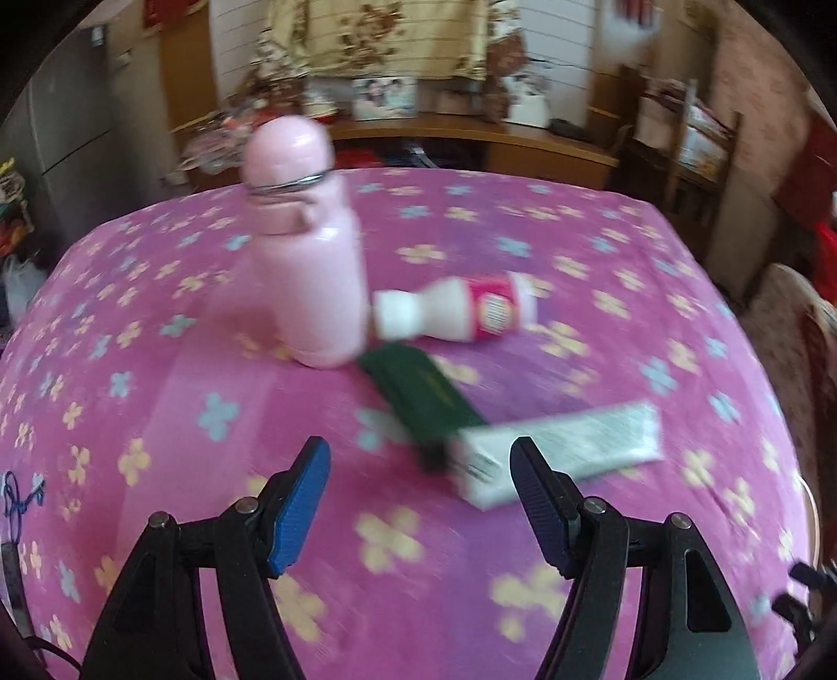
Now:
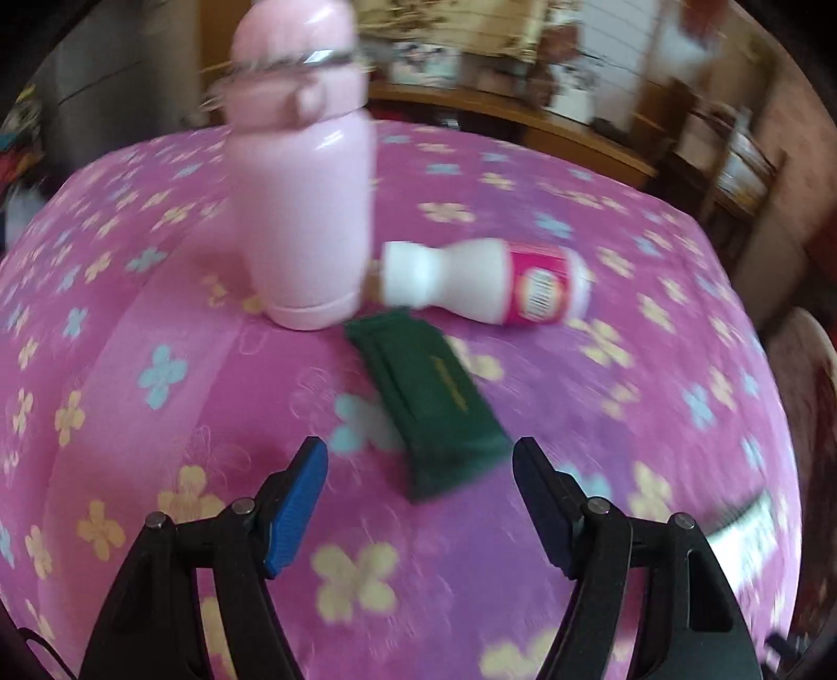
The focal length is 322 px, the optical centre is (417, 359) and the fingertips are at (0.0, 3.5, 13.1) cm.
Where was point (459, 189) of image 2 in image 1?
[429, 228]
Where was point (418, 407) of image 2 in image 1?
[418, 410]
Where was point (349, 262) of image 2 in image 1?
[352, 314]
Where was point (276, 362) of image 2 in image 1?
[310, 393]
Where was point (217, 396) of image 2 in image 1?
[268, 424]
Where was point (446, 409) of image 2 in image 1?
[438, 408]
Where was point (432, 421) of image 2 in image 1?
[430, 418]
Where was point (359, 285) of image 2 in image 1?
[361, 325]
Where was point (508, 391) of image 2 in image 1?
[484, 389]
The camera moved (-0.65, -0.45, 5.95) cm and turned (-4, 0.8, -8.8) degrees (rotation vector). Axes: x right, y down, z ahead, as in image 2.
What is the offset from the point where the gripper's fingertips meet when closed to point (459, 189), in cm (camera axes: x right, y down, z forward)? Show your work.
In image 1: (429, 228)
Lens distortion: too large to triangulate
Depth ~ 28.5 cm
Right of the camera ~ 4.1 cm
Down from the camera ~ -16.9 cm
From the fingertips = (right, down, depth) - fingertips = (4.1, -16.9, 28.5) - (0.0, 3.5, 13.1) = (4.1, -20.4, 15.4) cm
Would closing now pinch that exact spot? no
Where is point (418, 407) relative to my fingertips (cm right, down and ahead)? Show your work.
In image 1: (418, 410)
Lens distortion: small
With the camera's turn undone = (418, 410) rotated by (4, -0.8, 8.8) degrees = (407, 386)
Shift in y = 386 - 407 = -21 px
Pixels from centre = 386 - 359 = 27 px
Depth = (focal length * move down - pixels from centre * move ahead) / shift = (322 * (-0.45) - 27 * 5.95) / (-21) = (-144.9 - 160.65) / (-21) = -305.55 / (-21) = 14.6 cm
Right of the camera = (x - centre x) * depth / focal length = (418 - 417) * 14.6 / 322 = 0.0 cm
Down from the camera = (y - centre y) * depth / focal length = (407 - 359) * 14.6 / 322 = 2.2 cm
From the fingertips = (right, down, depth) - fingertips = (0.0, 2.2, 14.6) - (0.0, 3.5, 13.1) = (0.0, -1.3, 1.5) cm
Would closing now pinch that exact spot? no
